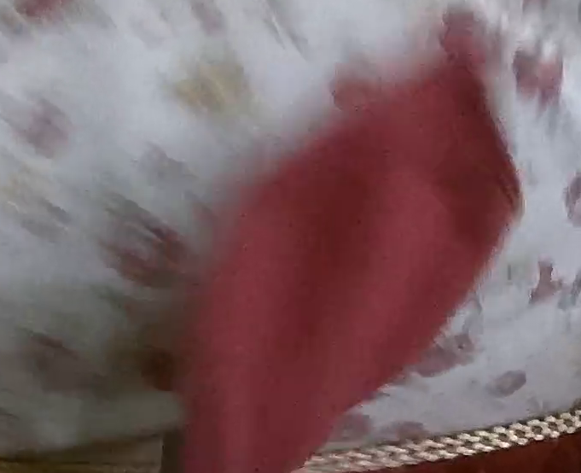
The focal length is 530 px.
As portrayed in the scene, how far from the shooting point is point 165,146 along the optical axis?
17.6 centimetres

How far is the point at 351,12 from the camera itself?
0.18 m

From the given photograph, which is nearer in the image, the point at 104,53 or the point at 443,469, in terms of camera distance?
the point at 104,53

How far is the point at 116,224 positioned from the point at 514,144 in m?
0.14

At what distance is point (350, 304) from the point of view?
0.444ft

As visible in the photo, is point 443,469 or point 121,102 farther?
point 443,469

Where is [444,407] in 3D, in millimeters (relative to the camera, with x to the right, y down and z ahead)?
(65, 67, 199)

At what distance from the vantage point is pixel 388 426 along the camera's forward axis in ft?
0.66

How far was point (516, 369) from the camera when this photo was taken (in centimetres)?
19.3

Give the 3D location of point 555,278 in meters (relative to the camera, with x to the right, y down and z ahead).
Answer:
(0.101, 0.012, 0.180)

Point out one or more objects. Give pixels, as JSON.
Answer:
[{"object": "red garment", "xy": [336, 252]}]

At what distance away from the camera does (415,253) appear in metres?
0.14

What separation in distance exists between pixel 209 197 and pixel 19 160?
7.4 centimetres

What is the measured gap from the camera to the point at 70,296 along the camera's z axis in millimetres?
180

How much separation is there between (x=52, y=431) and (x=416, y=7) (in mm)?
226

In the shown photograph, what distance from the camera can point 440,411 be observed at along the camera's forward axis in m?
0.20
